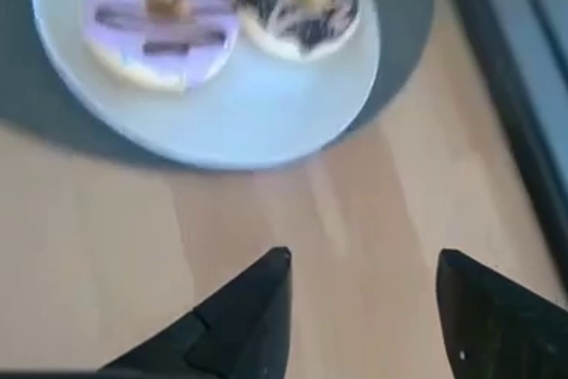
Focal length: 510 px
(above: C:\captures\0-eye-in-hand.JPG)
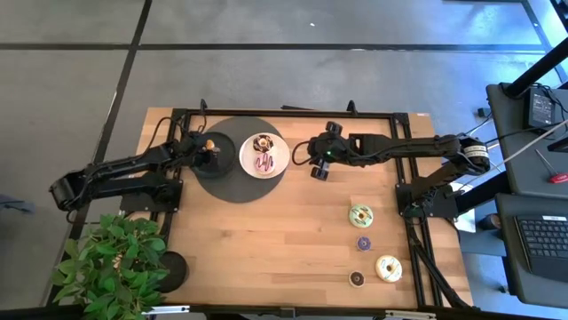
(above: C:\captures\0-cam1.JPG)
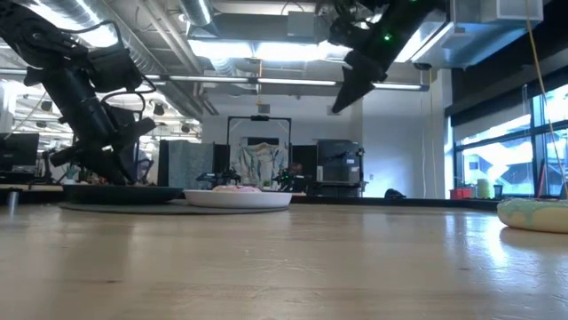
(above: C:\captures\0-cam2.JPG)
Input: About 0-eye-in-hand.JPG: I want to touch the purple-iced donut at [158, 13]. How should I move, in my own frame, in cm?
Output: Left 9.8 centimetres, up 5.4 centimetres, forward 18.4 centimetres.
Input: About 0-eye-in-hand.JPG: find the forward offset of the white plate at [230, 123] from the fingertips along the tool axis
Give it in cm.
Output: 18.5 centimetres.
